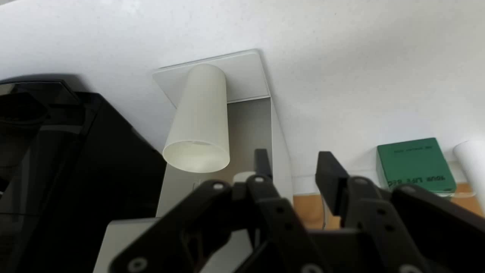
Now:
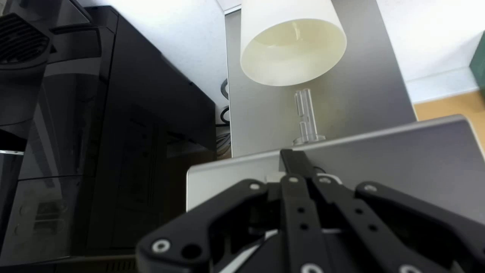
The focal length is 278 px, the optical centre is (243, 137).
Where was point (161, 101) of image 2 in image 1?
[123, 164]
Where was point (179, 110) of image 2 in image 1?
[137, 172]
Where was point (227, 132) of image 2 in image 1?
hidden
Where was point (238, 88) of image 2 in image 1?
[172, 167]
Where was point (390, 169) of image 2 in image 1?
hidden
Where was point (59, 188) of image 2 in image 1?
[21, 223]
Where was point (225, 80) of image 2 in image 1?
hidden
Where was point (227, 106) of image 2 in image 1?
hidden
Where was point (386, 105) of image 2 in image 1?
hidden
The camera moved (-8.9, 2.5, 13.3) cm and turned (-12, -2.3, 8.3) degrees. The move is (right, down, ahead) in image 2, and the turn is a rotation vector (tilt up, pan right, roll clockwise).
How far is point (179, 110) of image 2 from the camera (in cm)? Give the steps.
In image 1: (137, 172)
Lens distortion: small
Corrected for the turn = (137, 172) rotated by (12, 2.3, -8.3) degrees = (152, 127)
Parallax in x = 152 − 179 = -27 px
Pixels from centre = 152 − 243 = -91 px
Depth = (focal length × move right − pixels from centre × move ahead) ÷ parallax = (278 × (-8.9) − (-91) × 13.3) ÷ (-27) = (-2474.2 − (-1210.3)) ÷ (-27) = -1263.9 ÷ (-27) = 46.8 cm
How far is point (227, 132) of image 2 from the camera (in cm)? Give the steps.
In image 1: hidden, so can't triangulate
Depth by eye ≈ 64.1 cm
